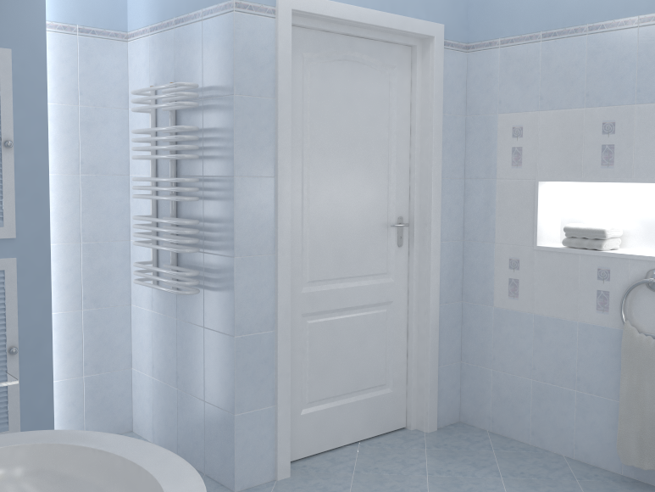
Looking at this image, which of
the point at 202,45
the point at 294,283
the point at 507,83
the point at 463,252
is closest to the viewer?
the point at 202,45

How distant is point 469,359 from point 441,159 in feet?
3.57

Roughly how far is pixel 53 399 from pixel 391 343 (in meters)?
1.64

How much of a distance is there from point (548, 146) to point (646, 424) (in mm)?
1346

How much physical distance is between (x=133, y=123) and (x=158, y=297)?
2.90 feet

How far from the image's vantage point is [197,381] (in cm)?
343

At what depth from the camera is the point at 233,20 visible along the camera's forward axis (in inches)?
120

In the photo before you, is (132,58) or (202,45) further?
(132,58)

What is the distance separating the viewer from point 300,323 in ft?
11.5

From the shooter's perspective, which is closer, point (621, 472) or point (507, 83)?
point (621, 472)

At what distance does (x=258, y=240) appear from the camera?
126 inches

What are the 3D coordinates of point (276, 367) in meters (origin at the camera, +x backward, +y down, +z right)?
(-3.31, 0.53, -0.22)

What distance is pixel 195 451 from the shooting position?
137 inches

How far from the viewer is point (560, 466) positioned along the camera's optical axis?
137 inches

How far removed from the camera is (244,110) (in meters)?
3.11

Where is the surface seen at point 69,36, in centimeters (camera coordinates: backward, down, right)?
(-364, -100, -123)

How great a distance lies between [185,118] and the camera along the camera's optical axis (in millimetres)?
3402

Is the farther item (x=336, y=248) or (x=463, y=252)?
(x=463, y=252)

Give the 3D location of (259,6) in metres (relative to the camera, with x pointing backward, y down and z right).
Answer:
(-3.12, -0.99, -0.28)

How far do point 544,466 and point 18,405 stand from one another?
240 centimetres

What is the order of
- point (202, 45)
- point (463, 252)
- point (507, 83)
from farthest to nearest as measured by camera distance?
1. point (463, 252)
2. point (507, 83)
3. point (202, 45)

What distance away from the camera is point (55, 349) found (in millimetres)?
3723

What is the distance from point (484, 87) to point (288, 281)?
150cm
